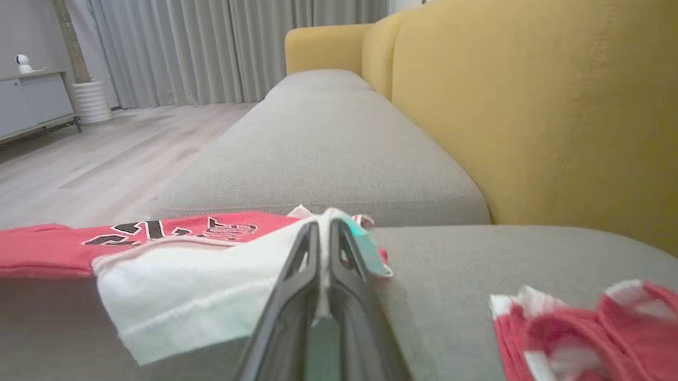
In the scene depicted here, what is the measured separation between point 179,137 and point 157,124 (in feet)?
1.95

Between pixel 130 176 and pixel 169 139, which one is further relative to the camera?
pixel 169 139

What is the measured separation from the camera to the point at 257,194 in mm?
478

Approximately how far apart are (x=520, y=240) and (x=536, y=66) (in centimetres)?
25.3

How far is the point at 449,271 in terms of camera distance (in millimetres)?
256

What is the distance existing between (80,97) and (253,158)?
301.7 cm

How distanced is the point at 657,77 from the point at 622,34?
0.06m

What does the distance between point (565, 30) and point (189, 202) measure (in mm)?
543

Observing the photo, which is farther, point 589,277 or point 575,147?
point 575,147

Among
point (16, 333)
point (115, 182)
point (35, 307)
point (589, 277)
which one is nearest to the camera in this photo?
point (16, 333)

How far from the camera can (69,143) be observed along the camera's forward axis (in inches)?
86.59

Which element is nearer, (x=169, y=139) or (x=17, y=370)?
(x=17, y=370)

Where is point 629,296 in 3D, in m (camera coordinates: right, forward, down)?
(0.161, 0.174, 0.059)

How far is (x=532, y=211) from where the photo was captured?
45.3 centimetres

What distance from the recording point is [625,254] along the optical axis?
292 millimetres

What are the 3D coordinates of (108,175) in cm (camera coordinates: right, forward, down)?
(-118.3, 154.5, -7.9)

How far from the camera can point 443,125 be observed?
75.9 centimetres

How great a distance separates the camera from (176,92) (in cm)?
343.4

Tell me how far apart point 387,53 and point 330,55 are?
114.8 cm

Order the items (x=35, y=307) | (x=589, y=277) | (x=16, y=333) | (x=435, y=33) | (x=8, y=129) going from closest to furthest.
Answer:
(x=16, y=333) → (x=35, y=307) → (x=589, y=277) → (x=435, y=33) → (x=8, y=129)

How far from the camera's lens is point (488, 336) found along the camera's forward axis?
19.3 centimetres

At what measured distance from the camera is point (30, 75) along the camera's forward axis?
2002 millimetres

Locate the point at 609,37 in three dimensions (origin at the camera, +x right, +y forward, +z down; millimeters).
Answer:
(290, 348, -165)
